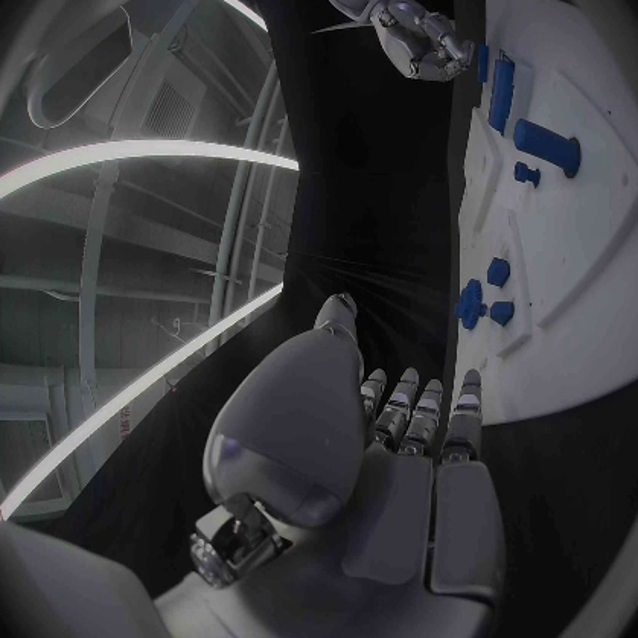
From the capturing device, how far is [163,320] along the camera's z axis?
2.178 meters

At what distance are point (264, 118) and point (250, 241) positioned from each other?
59.17 inches

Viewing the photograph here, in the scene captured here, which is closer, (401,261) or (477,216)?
(477,216)

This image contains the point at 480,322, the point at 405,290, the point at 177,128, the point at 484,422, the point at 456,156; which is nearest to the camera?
the point at 484,422

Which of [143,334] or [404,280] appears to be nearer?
[404,280]

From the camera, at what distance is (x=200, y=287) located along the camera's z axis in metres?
2.409

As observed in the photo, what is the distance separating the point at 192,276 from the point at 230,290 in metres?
0.548

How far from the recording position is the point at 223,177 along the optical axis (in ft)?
7.409

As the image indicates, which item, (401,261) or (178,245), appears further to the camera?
(178,245)

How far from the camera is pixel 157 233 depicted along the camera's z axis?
1647 mm

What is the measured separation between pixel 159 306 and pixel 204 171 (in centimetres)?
144.1

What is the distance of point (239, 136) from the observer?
7.900 ft

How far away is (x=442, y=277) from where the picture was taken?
3.279 feet

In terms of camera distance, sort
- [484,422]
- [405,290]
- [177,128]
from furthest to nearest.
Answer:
[177,128]
[405,290]
[484,422]

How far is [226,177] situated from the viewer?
2.291 metres

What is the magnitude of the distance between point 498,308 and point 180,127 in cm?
283.3

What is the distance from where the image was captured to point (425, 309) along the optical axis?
1029 millimetres

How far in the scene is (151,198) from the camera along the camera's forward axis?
1573 millimetres

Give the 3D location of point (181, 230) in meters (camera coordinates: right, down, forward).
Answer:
(-1.590, -0.811, 1.984)

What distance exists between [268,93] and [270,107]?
0.176 meters

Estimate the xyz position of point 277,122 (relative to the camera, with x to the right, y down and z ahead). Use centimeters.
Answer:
(-64.0, -240.8, 255.6)

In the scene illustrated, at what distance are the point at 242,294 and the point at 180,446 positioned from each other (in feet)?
7.131

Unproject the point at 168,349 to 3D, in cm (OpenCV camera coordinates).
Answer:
(-200.9, 33.3, 230.0)
